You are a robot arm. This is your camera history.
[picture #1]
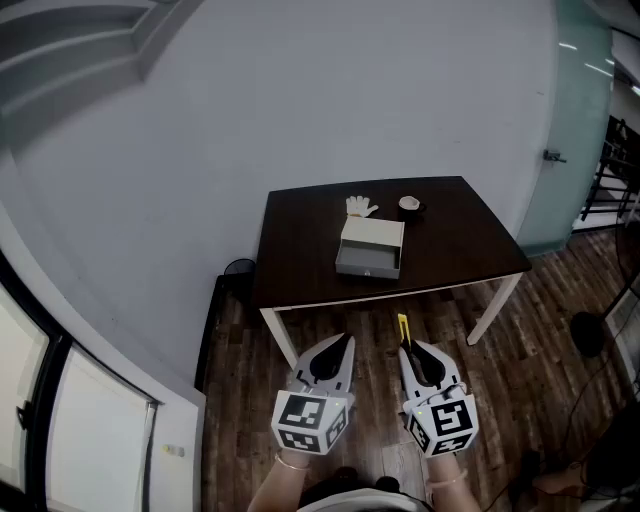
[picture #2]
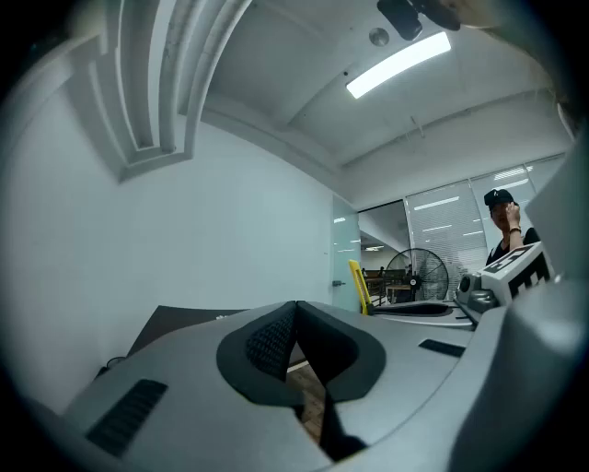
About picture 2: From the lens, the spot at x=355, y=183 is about 3.32 m away.
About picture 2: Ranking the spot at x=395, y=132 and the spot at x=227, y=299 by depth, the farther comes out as the spot at x=395, y=132.
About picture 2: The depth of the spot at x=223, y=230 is 1.26 m.
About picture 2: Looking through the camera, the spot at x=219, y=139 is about 1.35 m away.
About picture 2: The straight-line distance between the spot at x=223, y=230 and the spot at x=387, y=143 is 4.06 m.
